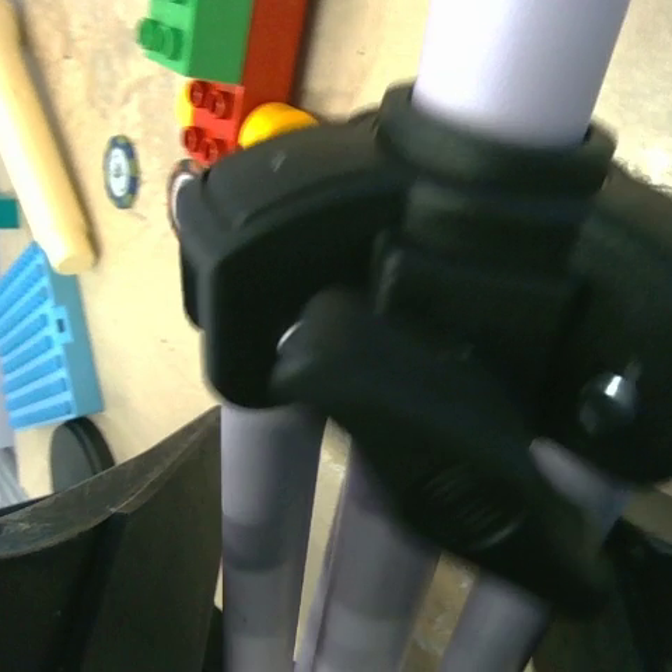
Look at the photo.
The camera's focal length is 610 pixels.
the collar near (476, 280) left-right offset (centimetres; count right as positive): +1.2
